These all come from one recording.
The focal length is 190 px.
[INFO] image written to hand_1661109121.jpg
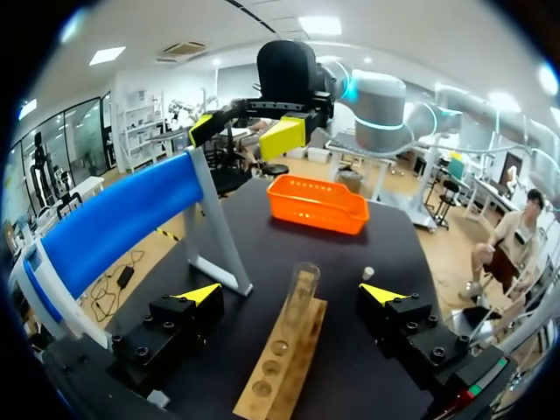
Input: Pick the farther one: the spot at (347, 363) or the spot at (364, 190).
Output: spot at (364, 190)
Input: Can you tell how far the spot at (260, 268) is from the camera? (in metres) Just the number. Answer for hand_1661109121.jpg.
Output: 0.398
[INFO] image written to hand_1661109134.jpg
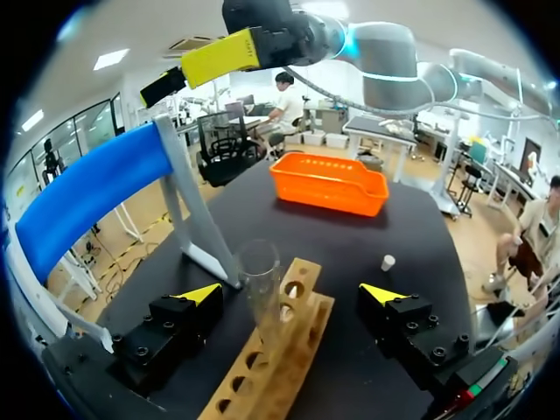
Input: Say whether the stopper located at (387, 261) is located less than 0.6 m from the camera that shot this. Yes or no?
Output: yes
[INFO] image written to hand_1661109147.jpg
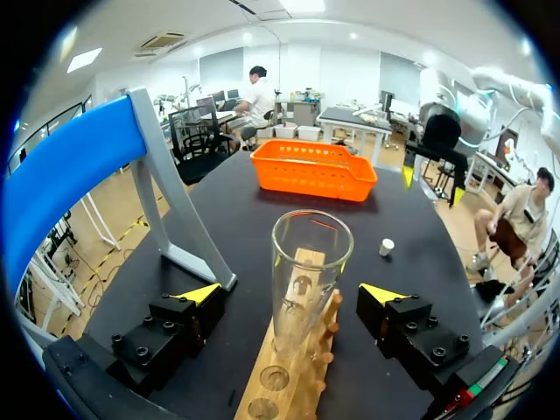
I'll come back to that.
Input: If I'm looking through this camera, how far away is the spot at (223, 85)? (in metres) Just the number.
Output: 4.292
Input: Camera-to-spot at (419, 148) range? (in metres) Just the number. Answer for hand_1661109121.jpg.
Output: 3.633
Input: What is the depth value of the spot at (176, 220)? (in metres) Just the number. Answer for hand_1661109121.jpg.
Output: 1.756
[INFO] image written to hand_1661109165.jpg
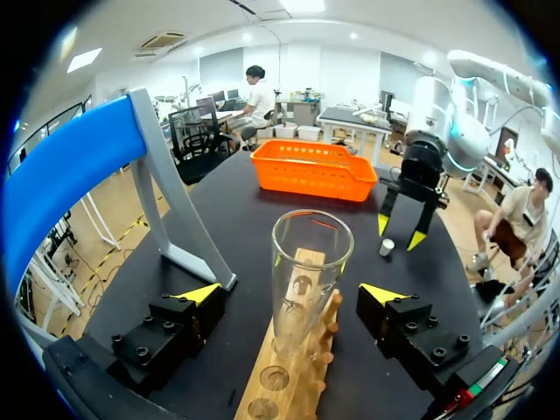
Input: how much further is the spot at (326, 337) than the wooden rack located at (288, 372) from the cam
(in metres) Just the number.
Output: 0.029
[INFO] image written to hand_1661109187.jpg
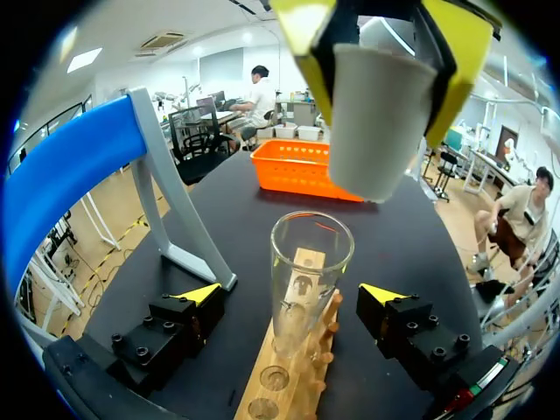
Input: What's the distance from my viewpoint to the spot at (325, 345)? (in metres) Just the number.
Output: 0.162
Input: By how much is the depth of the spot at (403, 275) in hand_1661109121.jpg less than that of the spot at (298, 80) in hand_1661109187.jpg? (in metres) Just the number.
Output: 3.422
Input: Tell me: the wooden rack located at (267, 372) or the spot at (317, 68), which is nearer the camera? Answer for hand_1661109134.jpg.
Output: wooden rack located at (267, 372)
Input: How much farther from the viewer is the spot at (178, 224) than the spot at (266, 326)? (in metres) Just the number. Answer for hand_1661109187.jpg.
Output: 0.141
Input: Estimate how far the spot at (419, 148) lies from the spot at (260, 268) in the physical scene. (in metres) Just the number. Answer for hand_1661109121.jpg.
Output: 5.070
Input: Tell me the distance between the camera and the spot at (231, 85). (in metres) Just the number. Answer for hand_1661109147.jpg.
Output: 4.276
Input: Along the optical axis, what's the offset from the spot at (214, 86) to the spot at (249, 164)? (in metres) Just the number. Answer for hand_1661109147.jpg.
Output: -3.770
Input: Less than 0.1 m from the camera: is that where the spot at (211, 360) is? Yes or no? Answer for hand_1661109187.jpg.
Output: no
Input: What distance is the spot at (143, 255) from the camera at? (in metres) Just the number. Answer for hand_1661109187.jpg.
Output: 0.275
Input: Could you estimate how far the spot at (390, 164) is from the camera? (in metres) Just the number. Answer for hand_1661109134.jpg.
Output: 2.732
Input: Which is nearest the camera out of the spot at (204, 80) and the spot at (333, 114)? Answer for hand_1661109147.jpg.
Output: spot at (333, 114)
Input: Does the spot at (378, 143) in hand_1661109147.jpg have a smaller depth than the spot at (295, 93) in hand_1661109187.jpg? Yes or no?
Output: yes
